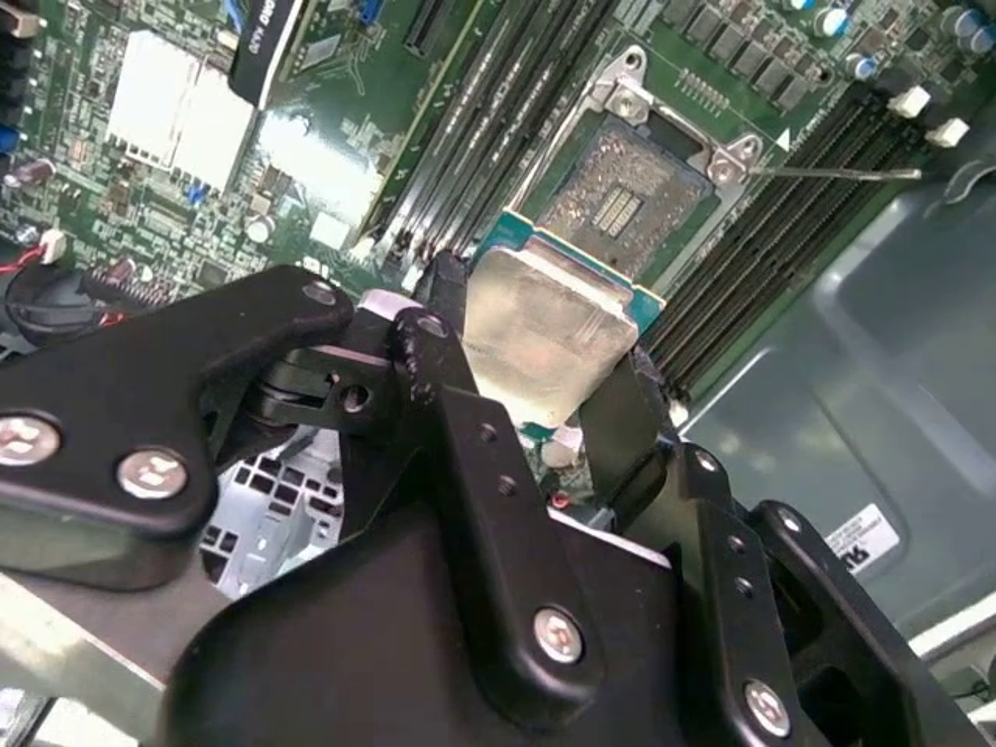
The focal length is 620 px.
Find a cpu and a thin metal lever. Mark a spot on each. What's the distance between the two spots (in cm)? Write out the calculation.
Cpu: pixel (548, 330), depth ≈ 14.5 cm
Thin metal lever: pixel (833, 173), depth ≈ 23.4 cm
Difference across the image ≈ 13.4 cm
Depth difference = 23.4 - 14.5 = 8.9 cm
Straight-line distance = √(difference across the image² + depth difference²) = √(13.4² + 8.9²) = 16.1 cm
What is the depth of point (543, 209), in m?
0.244
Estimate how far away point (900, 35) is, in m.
0.211
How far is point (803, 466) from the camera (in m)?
0.226
